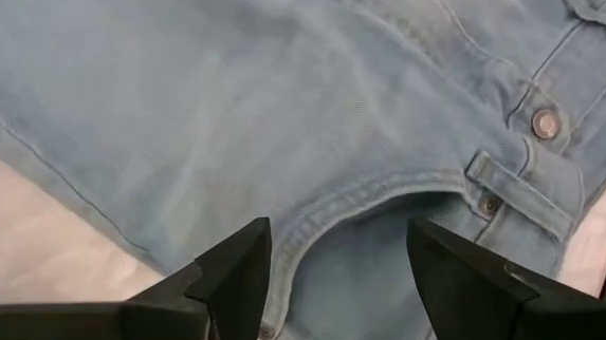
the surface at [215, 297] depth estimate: 61 mm
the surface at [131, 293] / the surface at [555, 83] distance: 278 mm
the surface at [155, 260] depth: 185 mm
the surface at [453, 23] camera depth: 204 mm
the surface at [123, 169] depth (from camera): 193 mm
